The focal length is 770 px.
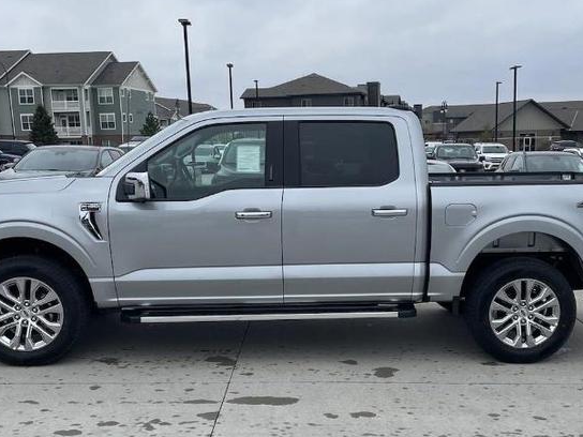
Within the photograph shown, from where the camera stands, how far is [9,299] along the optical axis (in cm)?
592

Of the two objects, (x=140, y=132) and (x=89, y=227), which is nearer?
(x=89, y=227)

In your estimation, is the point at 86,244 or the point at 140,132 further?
the point at 140,132

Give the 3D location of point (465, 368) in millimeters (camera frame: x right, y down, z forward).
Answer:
(1359, 1174, 5867)

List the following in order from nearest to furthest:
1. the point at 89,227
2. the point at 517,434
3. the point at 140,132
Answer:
1. the point at 517,434
2. the point at 89,227
3. the point at 140,132

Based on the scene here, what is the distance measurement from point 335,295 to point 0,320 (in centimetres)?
257

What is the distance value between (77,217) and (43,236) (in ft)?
0.94

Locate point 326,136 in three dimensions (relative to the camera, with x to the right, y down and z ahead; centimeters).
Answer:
(27, -64, 600)

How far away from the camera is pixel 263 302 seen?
5.88 metres

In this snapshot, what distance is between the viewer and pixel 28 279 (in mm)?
5912

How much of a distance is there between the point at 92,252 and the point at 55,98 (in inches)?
3028

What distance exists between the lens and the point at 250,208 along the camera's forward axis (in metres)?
5.77

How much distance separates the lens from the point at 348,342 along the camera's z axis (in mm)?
6691

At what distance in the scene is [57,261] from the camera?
19.9 ft

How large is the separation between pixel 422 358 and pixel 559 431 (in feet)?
5.68

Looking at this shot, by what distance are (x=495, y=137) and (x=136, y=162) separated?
75.3 metres

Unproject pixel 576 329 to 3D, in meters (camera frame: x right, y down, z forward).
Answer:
(2.70, 1.05, 7.12)

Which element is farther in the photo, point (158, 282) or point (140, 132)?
point (140, 132)

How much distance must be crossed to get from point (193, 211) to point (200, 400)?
1414 millimetres

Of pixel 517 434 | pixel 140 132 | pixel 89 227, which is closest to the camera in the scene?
pixel 517 434

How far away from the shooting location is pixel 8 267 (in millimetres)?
5881

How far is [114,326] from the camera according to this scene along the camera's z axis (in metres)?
7.37

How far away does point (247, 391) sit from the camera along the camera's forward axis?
17.7 feet
